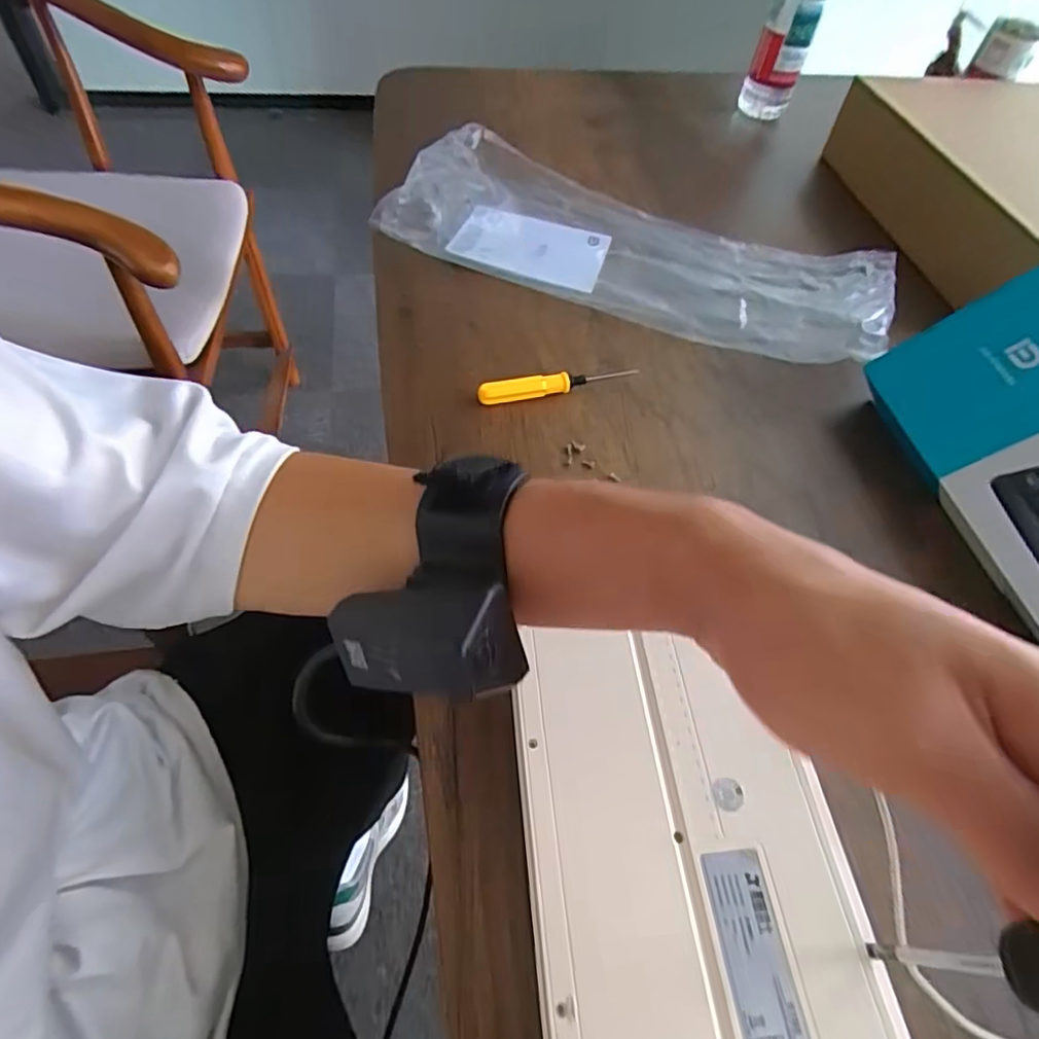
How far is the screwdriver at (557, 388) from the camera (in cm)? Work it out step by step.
Opposite edges: (476, 395), (637, 373)
Real span across the line of sight: about 12.4 cm
Span in pixels = sqrt((637 - 476)^2 + (395 - 373)^2) = 162 px
Focal length: about 600 px
Depth = focal length * real span / span in pixels = 600 * 12.4 / 162 = 45.9 cm
